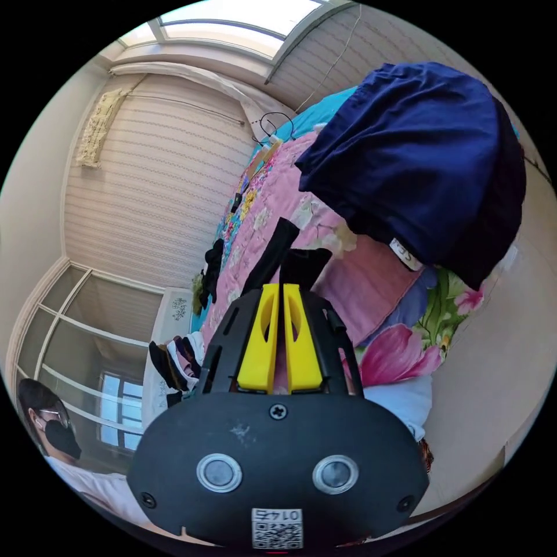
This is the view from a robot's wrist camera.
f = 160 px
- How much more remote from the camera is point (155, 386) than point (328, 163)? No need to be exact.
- roughly 840 millimeters
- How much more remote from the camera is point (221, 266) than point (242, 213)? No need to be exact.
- roughly 152 millimeters
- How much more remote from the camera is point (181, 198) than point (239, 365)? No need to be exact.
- roughly 1285 millimeters
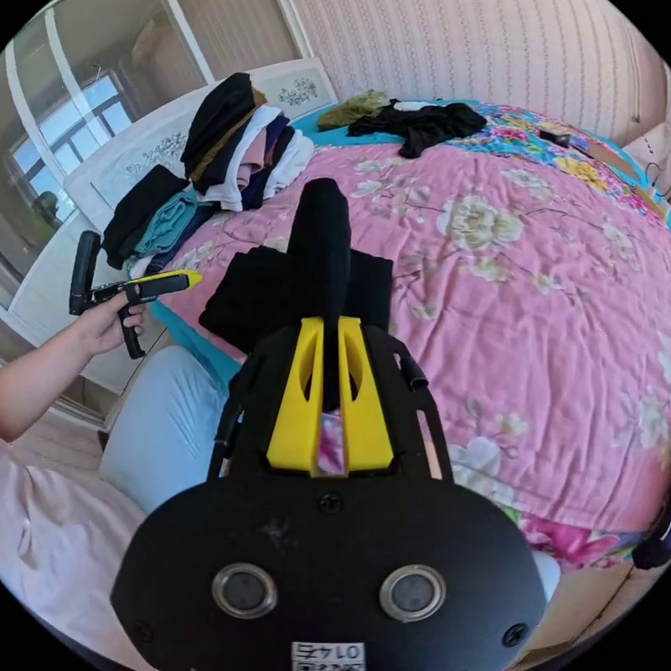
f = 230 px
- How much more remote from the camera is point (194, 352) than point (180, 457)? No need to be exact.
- roughly 136 millimeters
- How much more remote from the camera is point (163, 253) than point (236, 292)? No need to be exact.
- roughly 138 millimeters
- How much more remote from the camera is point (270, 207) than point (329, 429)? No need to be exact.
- roughly 246 millimeters
